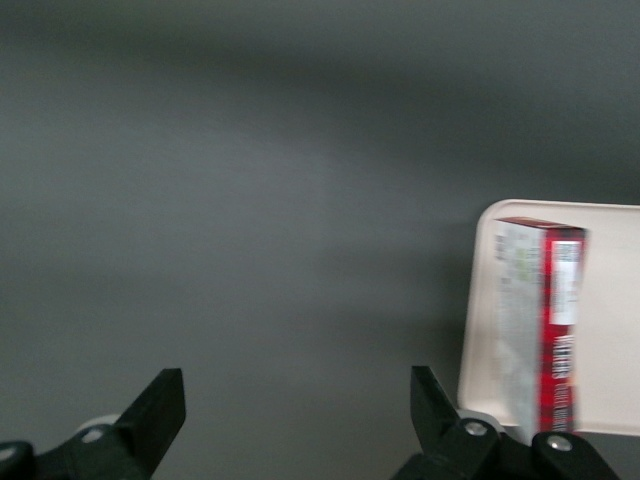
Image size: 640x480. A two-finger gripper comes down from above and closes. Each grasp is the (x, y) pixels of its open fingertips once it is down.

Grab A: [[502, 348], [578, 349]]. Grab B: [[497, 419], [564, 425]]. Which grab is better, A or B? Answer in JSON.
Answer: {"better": "A", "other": "off_balance"}

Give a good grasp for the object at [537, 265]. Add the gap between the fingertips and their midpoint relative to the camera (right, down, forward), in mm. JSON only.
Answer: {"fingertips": [[497, 386], [578, 341]], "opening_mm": 81, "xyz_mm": [191, 106, 343]}

